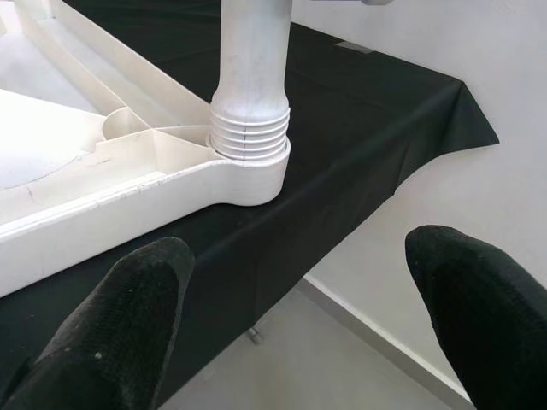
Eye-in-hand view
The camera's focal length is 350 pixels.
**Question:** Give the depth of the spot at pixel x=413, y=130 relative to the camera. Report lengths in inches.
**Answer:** 17.1in.

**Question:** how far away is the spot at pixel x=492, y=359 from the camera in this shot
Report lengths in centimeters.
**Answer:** 6.7cm.

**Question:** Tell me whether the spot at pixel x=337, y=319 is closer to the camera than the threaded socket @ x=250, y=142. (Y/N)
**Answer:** N.

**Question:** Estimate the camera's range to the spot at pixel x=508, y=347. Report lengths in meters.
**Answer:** 0.063m.

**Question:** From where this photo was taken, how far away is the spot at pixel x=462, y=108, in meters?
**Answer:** 0.551m.

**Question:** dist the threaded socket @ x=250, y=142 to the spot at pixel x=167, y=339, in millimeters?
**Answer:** 160mm.

